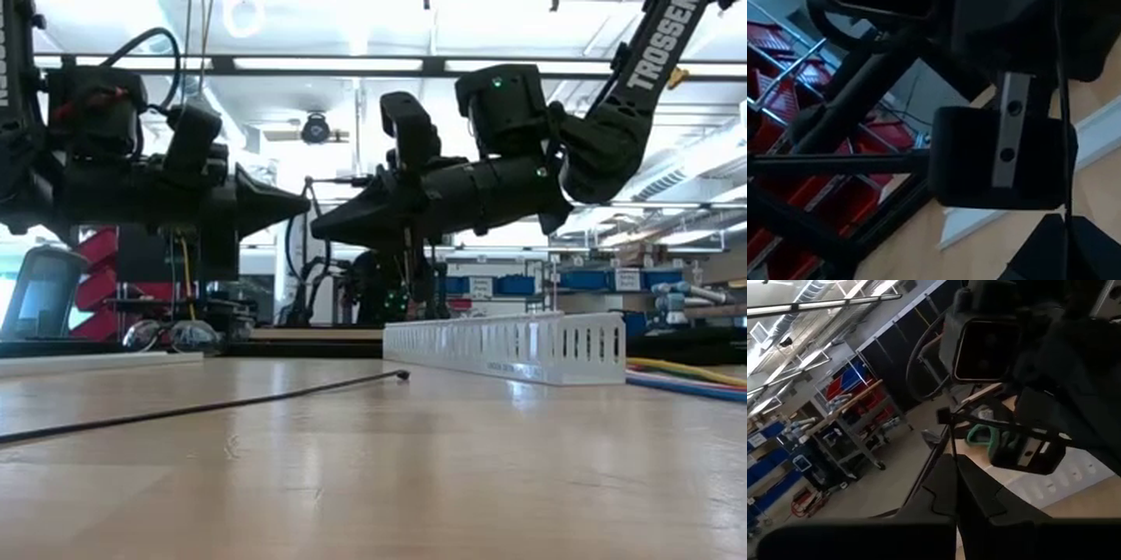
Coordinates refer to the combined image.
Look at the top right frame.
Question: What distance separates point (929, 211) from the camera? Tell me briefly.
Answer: Roughly 51.9 cm from the viewpoint.

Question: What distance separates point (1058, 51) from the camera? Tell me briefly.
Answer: Roughly 14.1 cm from the viewpoint.

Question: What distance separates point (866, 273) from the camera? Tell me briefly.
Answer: Roughly 56.1 cm from the viewpoint.

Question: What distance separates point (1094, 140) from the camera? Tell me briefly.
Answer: Roughly 32.2 cm from the viewpoint.

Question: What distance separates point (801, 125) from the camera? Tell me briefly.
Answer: Roughly 87.3 cm from the viewpoint.

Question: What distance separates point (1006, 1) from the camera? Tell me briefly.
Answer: Roughly 13.8 cm from the viewpoint.

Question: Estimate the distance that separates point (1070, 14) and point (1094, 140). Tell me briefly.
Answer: Close to 21.4 cm.

